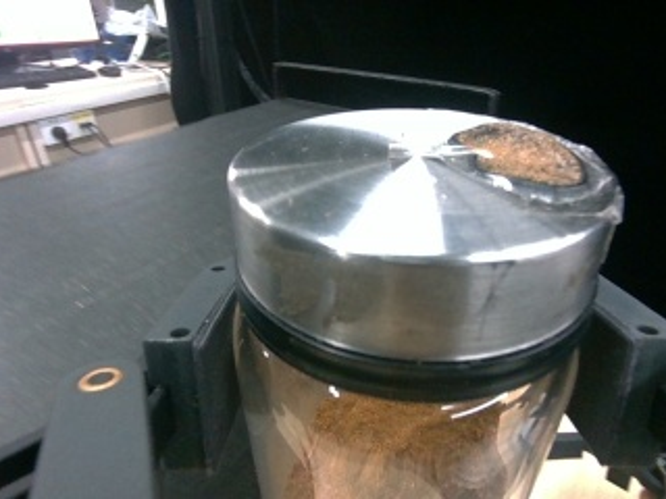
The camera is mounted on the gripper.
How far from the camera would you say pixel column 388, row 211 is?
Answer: I'd say 0.061 meters.
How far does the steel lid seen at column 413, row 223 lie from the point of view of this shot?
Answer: Its depth is about 0.059 meters.
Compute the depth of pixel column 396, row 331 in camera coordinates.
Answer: Somewhere near 0.058 meters.
